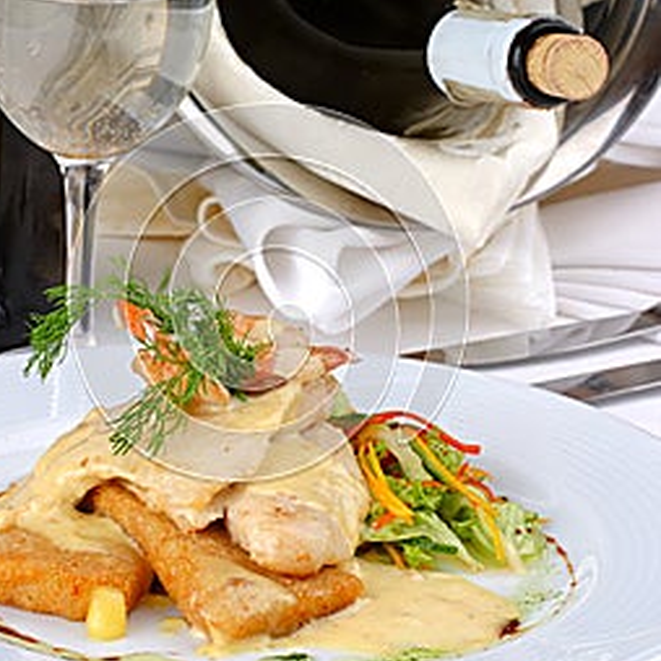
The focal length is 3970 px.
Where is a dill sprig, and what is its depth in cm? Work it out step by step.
Pixel: (165, 339)
Endpoints: (32, 318), (248, 376)
Size in pixels = √((248 - 32)² + (376 - 318)²) = 224 px
Actual size ≈ 7.2 cm
Distance from the camera = focal length × actual size / size in pixels = 3970 × 7.2 / 224 = 127.6 cm
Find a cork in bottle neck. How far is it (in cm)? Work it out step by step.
Pixel: (566, 66)
Endpoints: (526, 58), (607, 74)
Size in pixels = √((607 - 526)² + (74 - 58)²) = 83 px
Actual size ≈ 2.9 cm
Distance from the camera = focal length × actual size / size in pixels = 3970 × 2.9 / 83 = 138.7 cm
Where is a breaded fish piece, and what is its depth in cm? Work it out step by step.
Pixel: (225, 576)
Endpoints: (89, 503), (326, 615)
Size in pixels = √((326 - 89)² + (615 - 503)²) = 262 px
Actual size ≈ 8.1 cm
Distance from the camera = focal length × actual size / size in pixels = 3970 × 8.1 / 262 = 122.7 cm
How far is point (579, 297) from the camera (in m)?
1.638
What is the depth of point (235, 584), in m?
1.218
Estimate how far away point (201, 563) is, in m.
1.225
